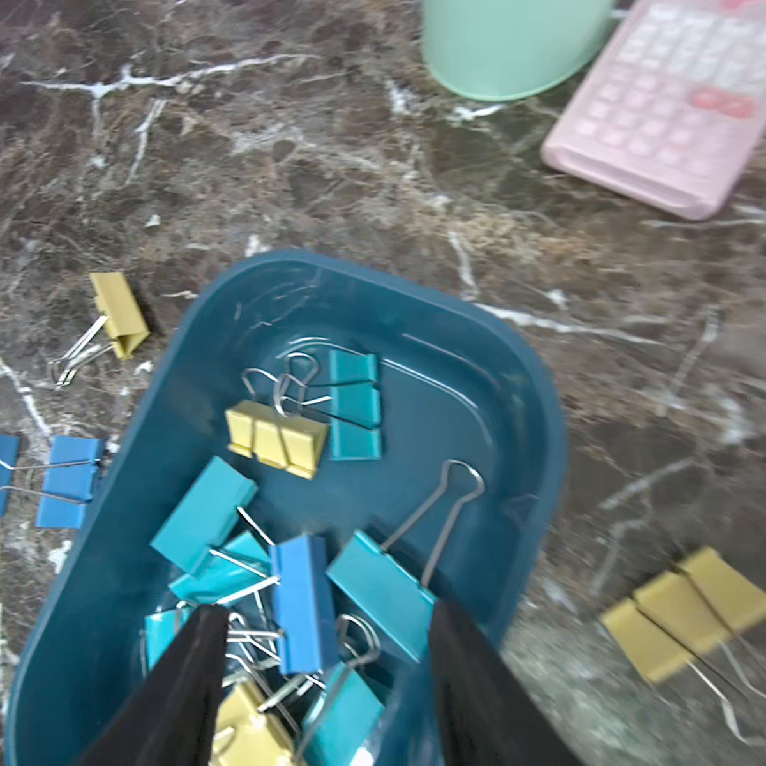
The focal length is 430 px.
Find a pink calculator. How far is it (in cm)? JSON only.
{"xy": [676, 102], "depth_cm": 20.5}
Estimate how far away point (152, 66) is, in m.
0.34
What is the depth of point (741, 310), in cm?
19.3
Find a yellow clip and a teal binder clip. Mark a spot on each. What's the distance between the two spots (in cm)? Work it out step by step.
Yellow clip: pixel (664, 623), depth ~ 16.5 cm
Teal binder clip: pixel (200, 522), depth ~ 21.4 cm
Gap across the image ~ 19.4 cm
Depth gap = 21.4 - 16.5 = 4.9 cm
Straight-line distance = sqrt(gap across the image**2 + depth gap**2) = sqrt(19.4**2 + 4.9**2) = 20.0 cm
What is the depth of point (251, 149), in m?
0.29
